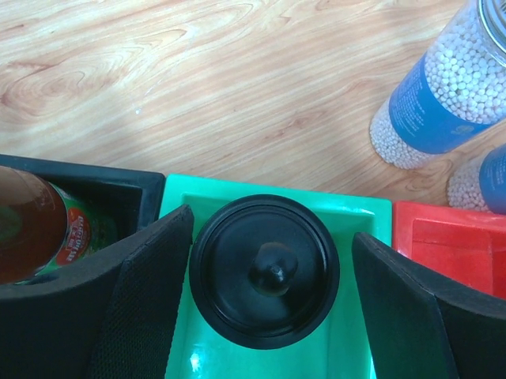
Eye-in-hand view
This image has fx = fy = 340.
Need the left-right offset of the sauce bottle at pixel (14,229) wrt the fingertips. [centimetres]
left by 10
